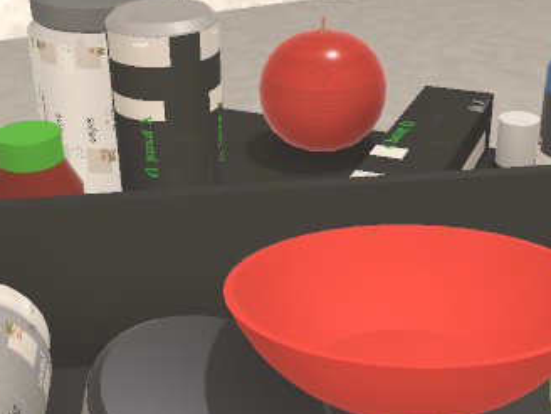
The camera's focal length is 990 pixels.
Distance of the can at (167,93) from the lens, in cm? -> about 45.6 centimetres
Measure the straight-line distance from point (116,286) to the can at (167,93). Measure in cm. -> about 9.1 centimetres
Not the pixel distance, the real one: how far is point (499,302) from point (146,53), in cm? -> about 19.1 centimetres
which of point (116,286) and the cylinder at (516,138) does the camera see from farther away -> the cylinder at (516,138)
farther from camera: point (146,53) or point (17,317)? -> point (146,53)
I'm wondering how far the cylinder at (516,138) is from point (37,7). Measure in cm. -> about 29.5 centimetres
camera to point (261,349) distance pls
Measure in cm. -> about 31.0 centimetres
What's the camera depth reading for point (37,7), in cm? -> about 50.2 centimetres
